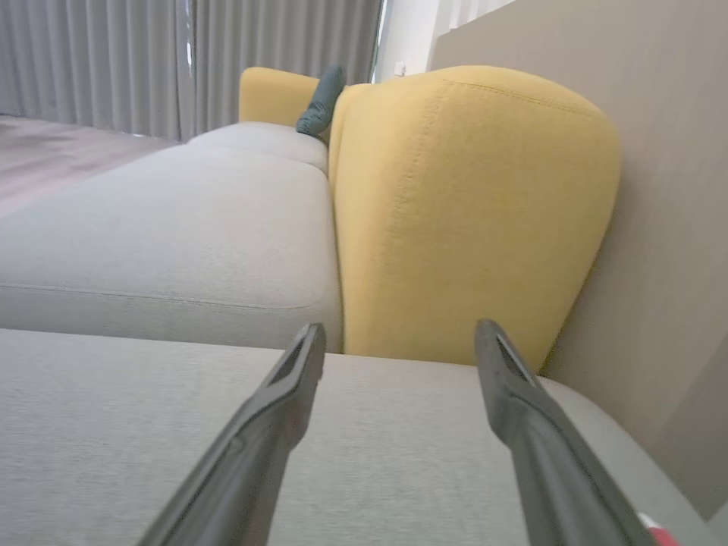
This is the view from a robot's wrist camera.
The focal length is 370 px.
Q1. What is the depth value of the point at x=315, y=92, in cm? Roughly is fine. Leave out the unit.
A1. 230

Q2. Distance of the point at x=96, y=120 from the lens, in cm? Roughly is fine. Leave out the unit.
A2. 330

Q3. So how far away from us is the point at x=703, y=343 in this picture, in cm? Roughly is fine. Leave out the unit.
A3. 33

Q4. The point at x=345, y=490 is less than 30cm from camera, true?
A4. yes

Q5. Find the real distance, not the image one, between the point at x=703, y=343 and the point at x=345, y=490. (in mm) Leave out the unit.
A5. 371

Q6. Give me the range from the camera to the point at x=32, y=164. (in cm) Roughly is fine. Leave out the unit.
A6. 211

